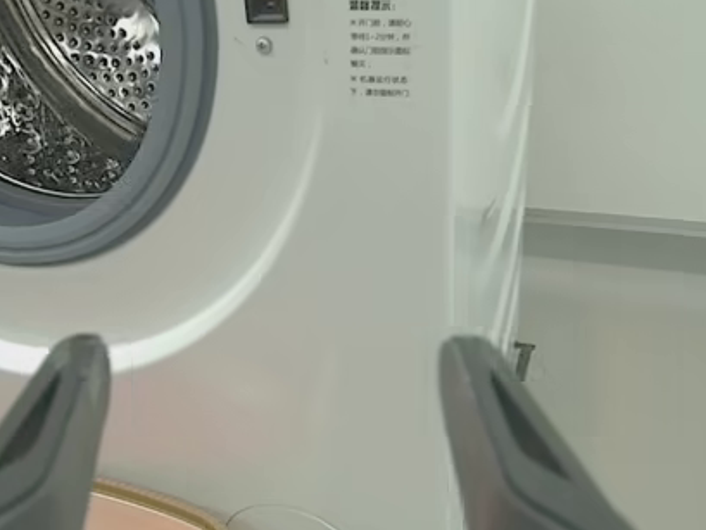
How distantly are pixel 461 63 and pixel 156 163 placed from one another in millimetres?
181

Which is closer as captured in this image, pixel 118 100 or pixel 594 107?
pixel 118 100

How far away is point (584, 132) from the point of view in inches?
42.83

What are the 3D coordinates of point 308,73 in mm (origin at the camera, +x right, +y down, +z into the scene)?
(-26, -98, 444)

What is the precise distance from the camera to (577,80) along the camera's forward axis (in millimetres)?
1062

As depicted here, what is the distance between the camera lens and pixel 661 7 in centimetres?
100.5

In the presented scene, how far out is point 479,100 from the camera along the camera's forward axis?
496 mm

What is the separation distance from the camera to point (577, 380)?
0.966 metres

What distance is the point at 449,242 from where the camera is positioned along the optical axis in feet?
1.502

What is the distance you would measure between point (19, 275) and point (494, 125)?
33.9 cm

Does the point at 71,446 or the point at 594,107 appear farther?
the point at 594,107

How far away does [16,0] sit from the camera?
86.5cm

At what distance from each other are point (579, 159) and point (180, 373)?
711 mm

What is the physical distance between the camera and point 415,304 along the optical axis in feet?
1.569

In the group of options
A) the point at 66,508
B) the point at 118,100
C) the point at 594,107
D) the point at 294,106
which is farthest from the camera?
the point at 594,107

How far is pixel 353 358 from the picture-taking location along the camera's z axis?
0.504m

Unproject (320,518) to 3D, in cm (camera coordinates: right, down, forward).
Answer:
(-2.5, 17.6, 57.5)

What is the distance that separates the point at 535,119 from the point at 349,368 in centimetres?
66.9

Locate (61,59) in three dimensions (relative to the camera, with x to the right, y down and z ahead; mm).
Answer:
(-313, -219, 884)

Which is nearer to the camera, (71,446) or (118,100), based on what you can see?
(71,446)

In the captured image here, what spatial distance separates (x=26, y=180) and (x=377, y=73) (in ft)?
1.106

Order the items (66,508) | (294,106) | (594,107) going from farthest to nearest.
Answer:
(594,107) → (294,106) → (66,508)

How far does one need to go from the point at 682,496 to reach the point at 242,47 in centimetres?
59.7
